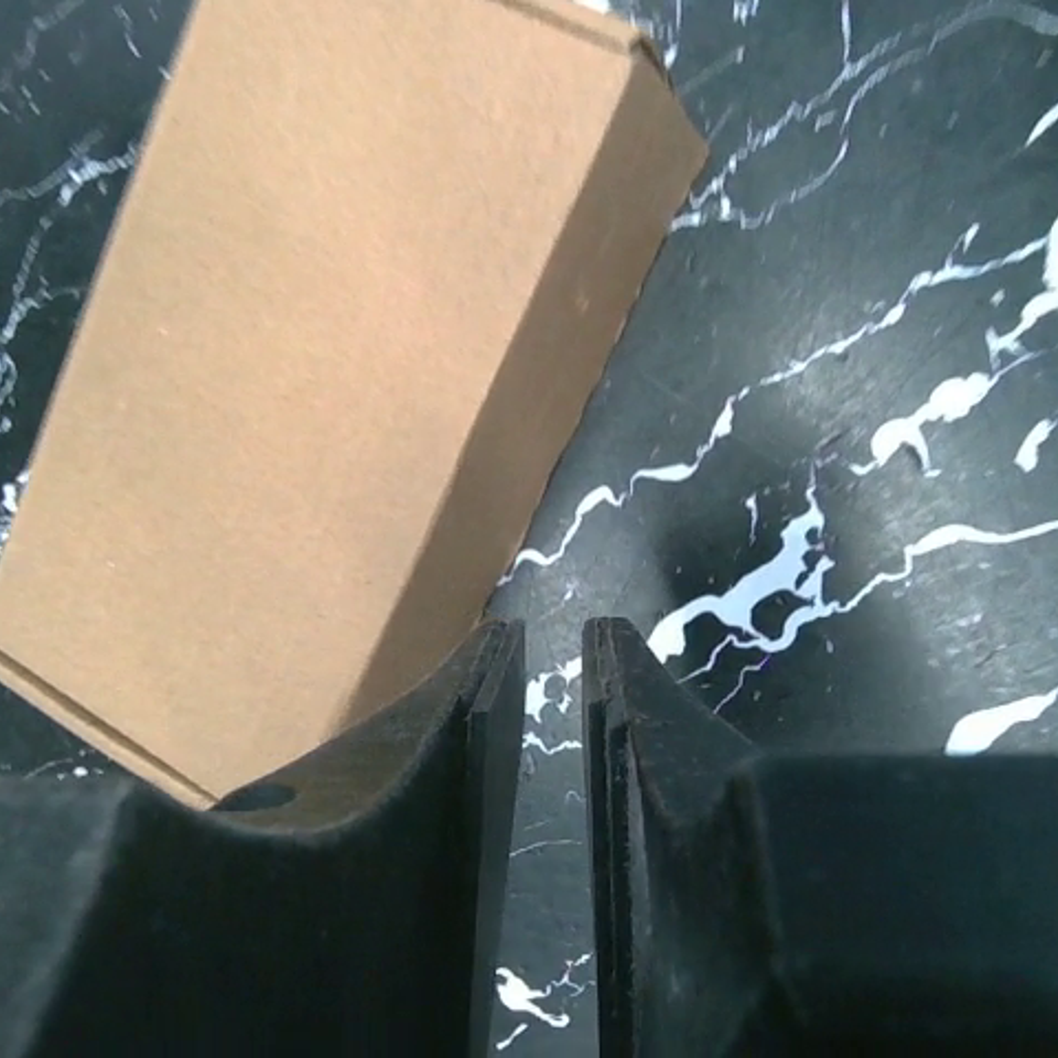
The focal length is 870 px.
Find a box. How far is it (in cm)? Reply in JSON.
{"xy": [389, 230], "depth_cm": 16.7}
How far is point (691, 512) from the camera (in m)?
0.21
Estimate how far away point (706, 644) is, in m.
0.21
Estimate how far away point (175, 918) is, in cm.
3.7
